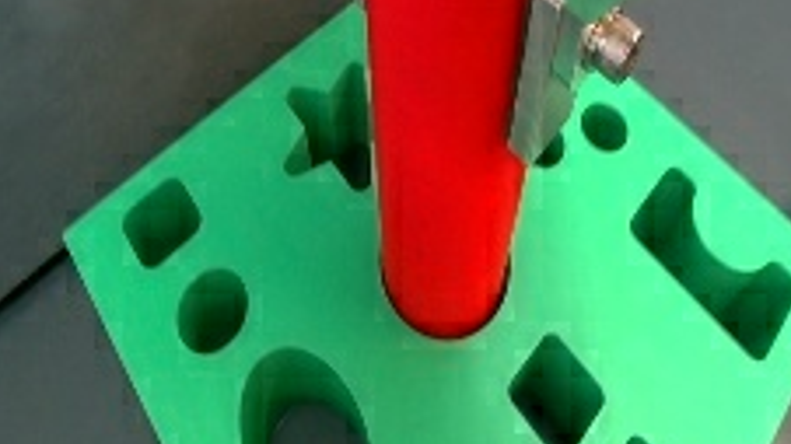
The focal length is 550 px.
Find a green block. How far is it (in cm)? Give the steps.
Pixel: (659, 323)
Edges: (69, 242), (775, 431)
Span in pixels = √((775 - 69)² + (431 - 242)²) = 731 px
Physical span ≈ 27.5 cm
Distance = focal length × physical span / span in pixels = 550 × 27.5 / 731 = 20.7 cm
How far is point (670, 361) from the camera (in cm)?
20.5
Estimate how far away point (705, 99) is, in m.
0.329
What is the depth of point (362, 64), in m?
0.268
